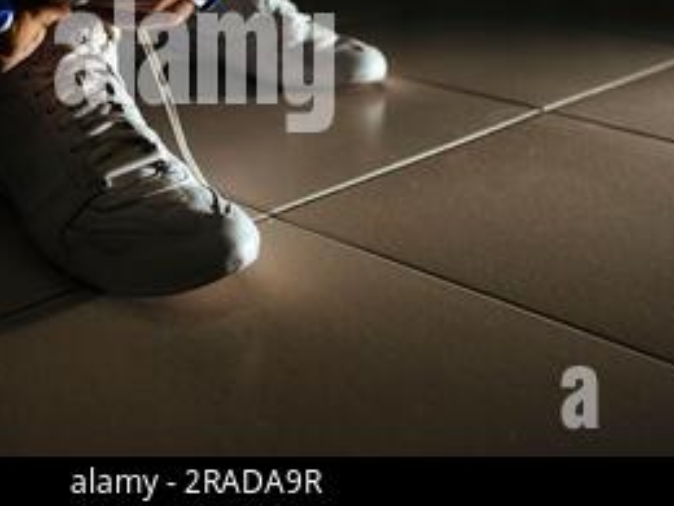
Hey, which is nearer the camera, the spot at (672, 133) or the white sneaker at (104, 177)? Closer: the white sneaker at (104, 177)
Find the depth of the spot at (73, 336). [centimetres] I'd estimate 110.7 cm.
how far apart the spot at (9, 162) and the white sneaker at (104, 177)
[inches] I get 3.8 in.
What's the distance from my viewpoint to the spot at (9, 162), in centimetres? Its depth is about 127.2 cm.
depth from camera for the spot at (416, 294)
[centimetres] Close to 115.9 cm.
